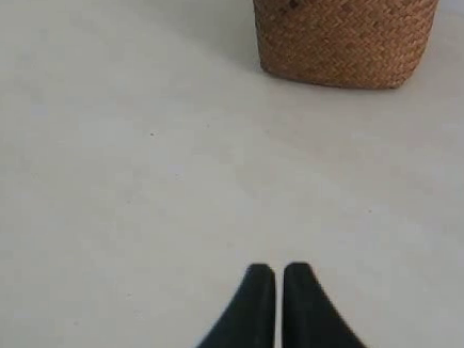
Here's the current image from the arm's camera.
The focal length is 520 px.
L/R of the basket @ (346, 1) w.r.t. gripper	right
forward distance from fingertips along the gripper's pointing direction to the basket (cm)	42
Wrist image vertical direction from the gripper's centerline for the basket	up
